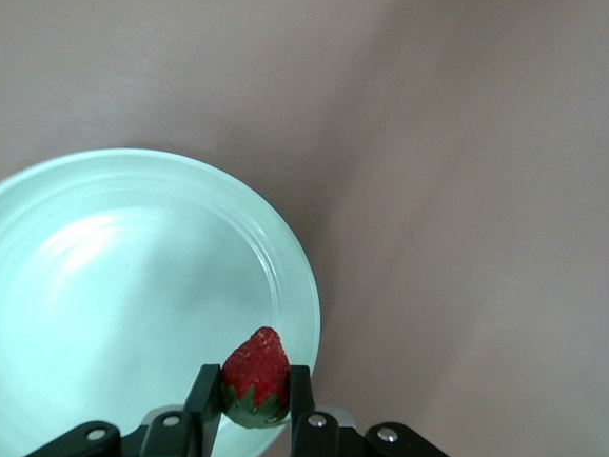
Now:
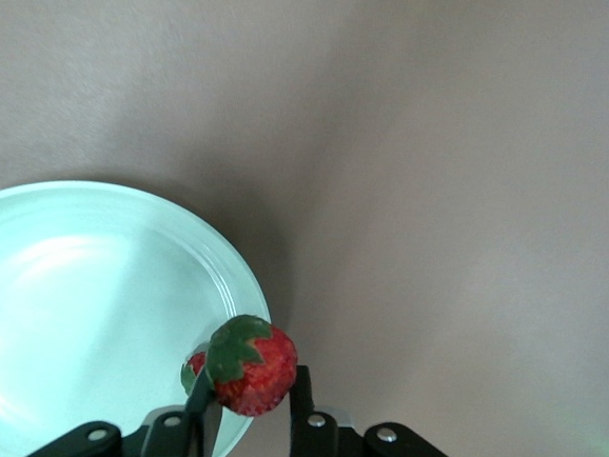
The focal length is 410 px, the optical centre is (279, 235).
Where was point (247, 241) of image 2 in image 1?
[291, 222]
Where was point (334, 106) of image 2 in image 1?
[376, 93]
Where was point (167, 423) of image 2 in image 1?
on the gripper
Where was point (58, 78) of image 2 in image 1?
[120, 57]
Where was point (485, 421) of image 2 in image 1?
[523, 421]
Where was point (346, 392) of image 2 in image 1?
[385, 383]
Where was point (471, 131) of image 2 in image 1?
[504, 120]
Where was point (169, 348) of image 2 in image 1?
[213, 329]
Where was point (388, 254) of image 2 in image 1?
[426, 240]
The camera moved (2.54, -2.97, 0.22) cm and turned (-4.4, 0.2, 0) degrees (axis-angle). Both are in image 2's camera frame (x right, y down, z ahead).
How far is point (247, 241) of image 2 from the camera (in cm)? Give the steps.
Match in image 1: (291, 222)
Lens distortion: small
Corrected for the turn = (291, 222) rotated by (4.4, -0.2, 0) degrees = (290, 190)
Shift in y = 190 - 241 = -51 px
Pixels from centre = 190 - 235 = -45 px
Depth = (focal length * move down - pixels from centre * move ahead) / shift = (410 * (-2.97) - (-45) * 0.22) / (-51) = (-1217.7 - (-9.9)) / (-51) = -1207.8 / (-51) = 23.7 cm
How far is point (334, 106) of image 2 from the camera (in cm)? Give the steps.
Match in image 1: (376, 93)
Lens distortion: small
Corrected for the turn = (376, 93) rotated by (4.4, -0.2, 0) degrees = (377, 57)
Shift in y = 57 - 106 = -49 px
Pixels from centre = 57 - 235 = -178 px
Depth = (focal length * move down - pixels from centre * move ahead) / shift = (410 * (-2.97) - (-178) * 0.22) / (-49) = (-1217.7 - (-39.16)) / (-49) = -1178.54 / (-49) = 24.1 cm
